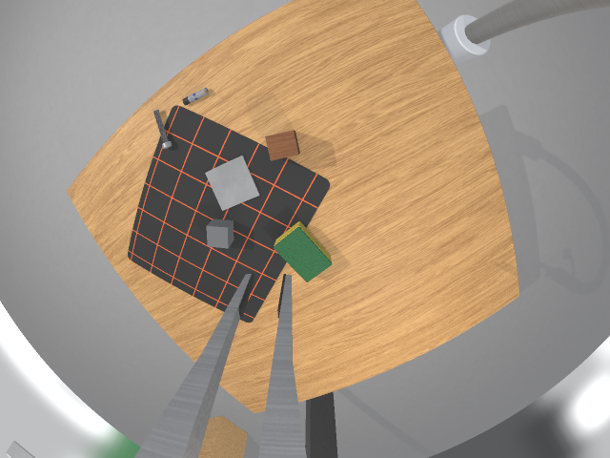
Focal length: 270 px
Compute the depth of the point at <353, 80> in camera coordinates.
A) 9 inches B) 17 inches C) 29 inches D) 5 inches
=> B
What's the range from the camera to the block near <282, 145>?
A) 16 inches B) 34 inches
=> A
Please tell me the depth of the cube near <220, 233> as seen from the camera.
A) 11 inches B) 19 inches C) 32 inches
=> B
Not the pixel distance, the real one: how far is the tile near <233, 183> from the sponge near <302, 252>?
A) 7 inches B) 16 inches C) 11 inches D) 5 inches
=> A
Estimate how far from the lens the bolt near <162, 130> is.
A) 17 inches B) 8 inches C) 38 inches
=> A
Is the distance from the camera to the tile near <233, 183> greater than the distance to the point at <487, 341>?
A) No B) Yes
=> A
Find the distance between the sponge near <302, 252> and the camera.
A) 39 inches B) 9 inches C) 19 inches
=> C
